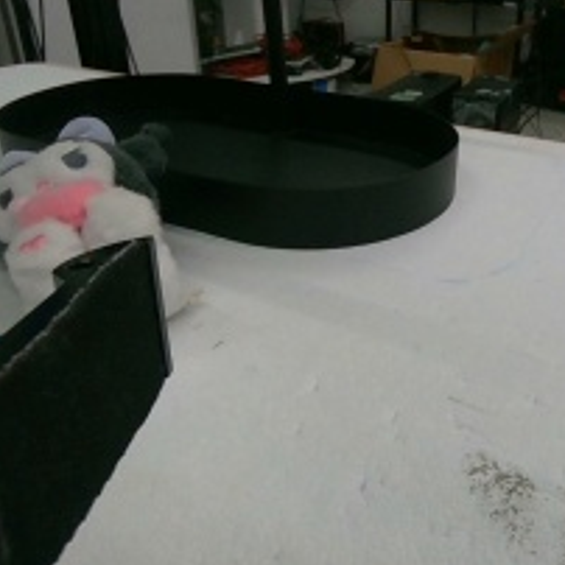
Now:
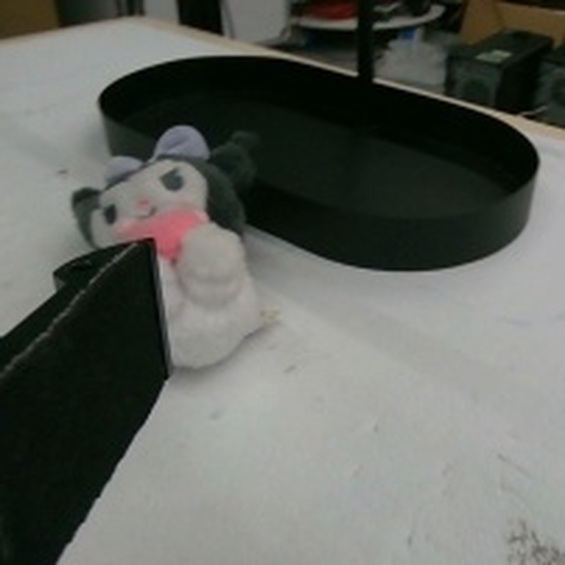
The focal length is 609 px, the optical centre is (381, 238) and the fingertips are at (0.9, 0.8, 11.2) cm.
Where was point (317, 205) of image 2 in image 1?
[238, 187]
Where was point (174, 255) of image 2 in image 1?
[80, 222]
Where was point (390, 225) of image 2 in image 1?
[314, 198]
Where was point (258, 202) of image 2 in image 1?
[175, 202]
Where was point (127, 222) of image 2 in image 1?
[24, 199]
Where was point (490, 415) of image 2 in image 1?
[436, 363]
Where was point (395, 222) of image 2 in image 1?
[320, 194]
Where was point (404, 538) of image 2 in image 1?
[356, 485]
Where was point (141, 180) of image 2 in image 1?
[40, 161]
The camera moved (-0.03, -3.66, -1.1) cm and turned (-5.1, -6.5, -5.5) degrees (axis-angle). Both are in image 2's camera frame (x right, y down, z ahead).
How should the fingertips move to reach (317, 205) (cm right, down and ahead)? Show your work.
Match in image 1: (238, 187)
Lens distortion: small
With the camera's turn undone = (238, 187) rotated by (5.1, 6.5, 5.5) degrees = (316, 123)
Parallax in y = 123 - 205 = -82 px
Pixels from centre = 123 - 238 = -115 px
Depth = (focal length · move down - pixels from centre · move ahead) / parallax = (609 · (-3.66) - (-115) · (-1.1)) / (-82) = (-2228.94 - 126.5) / (-82) = -2355.44 / (-82) = 28.7 cm
Right of the camera = (x - centre x) · depth / focal length = (317 - 381) · 28.7 / 609 = -3.0 cm
Down from the camera = (y - centre y) · depth / focal length = (205 - 238) · 28.7 / 609 = -1.6 cm
From the fingertips = (right, down, depth) - fingertips = (-3.0, -1.6, 28.7) - (0.9, 0.8, 11.2) = (-3.9, -2.4, 17.5) cm
Between the fingers? no
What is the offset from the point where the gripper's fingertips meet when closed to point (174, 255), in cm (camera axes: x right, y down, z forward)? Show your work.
Match in image 1: (80, 222)
Lens distortion: small
With the camera's turn undone = (80, 222) rotated by (5.1, 6.5, 5.5) degrees = (165, 145)
Parallax in y = 145 - 255 = -110 px
Pixels from centre = 145 - 238 = -93 px
Depth = (focal length · move down - pixels from centre · move ahead) / parallax = (609 · (-3.66) - (-93) · (-1.1)) / (-110) = (-2228.94 - 102.3) / (-110) = -2331.24 / (-110) = 21.2 cm
Right of the camera = (x - centre x) · depth / focal length = (174 - 381) · 21.2 / 609 = -7.2 cm
Down from the camera = (y - centre y) · depth / focal length = (255 - 238) · 21.2 / 609 = 0.6 cm
From the fingertips = (right, down, depth) - fingertips = (-7.2, 0.6, 21.2) - (0.9, 0.8, 11.2) = (-8.1, -0.2, 10.0) cm
Between the fingers? no
